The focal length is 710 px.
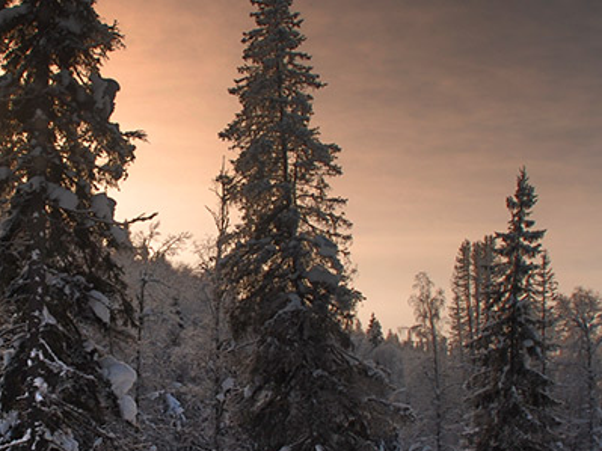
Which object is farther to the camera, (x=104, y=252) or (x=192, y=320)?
(x=192, y=320)

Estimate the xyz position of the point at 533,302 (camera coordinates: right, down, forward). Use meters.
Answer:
(7.99, 2.81, 27.57)

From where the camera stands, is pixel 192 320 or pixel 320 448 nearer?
pixel 320 448

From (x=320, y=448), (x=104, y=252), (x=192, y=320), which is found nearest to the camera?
(x=104, y=252)

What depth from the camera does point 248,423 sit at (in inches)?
708

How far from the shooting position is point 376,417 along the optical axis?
18.0 metres

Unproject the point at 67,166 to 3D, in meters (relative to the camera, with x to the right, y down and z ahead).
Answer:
(-3.88, -0.97, 11.08)

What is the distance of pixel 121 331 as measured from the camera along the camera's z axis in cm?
1167

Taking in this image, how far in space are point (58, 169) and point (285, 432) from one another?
9.44 metres

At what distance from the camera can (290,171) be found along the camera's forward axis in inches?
710

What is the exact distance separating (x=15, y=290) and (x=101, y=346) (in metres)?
1.92

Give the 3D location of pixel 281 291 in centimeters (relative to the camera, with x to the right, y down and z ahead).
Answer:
(-63, 163, 1744)

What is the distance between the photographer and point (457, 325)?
65482 millimetres

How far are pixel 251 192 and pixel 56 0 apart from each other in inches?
311

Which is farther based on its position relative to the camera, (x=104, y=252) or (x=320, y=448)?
(x=320, y=448)

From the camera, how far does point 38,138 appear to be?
10.6 metres

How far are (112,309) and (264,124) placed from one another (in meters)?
8.19

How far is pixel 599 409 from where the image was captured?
5050 centimetres

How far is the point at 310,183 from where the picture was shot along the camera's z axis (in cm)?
1812

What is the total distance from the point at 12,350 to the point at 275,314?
310 inches

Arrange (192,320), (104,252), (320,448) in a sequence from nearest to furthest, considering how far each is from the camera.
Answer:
(104,252) < (320,448) < (192,320)

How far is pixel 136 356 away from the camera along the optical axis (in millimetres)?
25697

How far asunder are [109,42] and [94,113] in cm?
124
